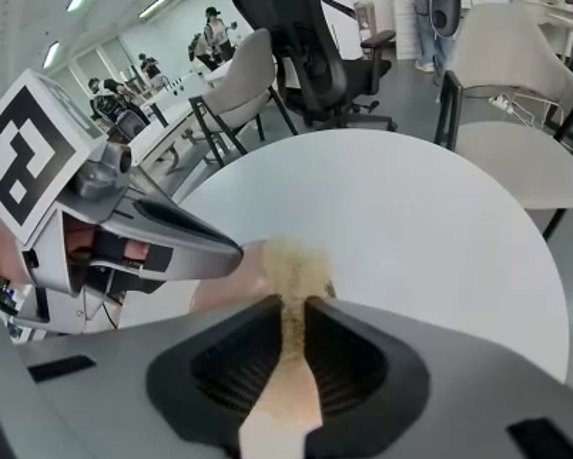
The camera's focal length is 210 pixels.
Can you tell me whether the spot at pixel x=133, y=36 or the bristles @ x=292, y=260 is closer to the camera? bristles @ x=292, y=260
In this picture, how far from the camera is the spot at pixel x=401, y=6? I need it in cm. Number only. 127.8
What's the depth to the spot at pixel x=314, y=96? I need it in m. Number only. 0.867
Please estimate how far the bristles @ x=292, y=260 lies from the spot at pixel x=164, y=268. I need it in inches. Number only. 3.3
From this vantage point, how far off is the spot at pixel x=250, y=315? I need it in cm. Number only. 8.9
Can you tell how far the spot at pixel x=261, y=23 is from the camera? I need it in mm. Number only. 695
